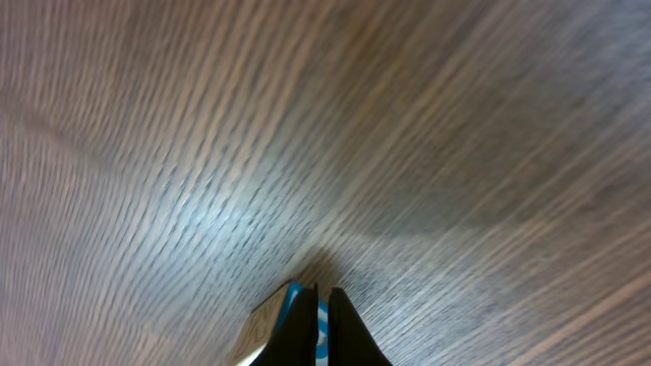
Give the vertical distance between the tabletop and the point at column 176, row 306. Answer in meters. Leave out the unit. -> 0.000
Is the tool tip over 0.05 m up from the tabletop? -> No.
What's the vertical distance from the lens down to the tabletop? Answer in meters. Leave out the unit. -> 0.097
